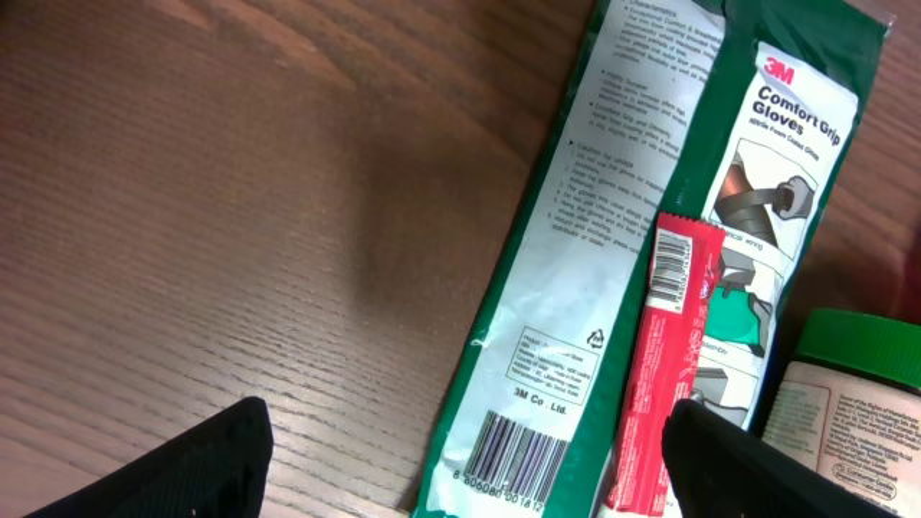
If the white barcode label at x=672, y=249 were picked up and set down at the black printed barcode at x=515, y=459, it would have traveled across the image to the left.
best vertical move in the frame to get away from the black printed barcode: up
Toward the white barcode label, the black printed barcode must move in the image in this vertical direction: up.
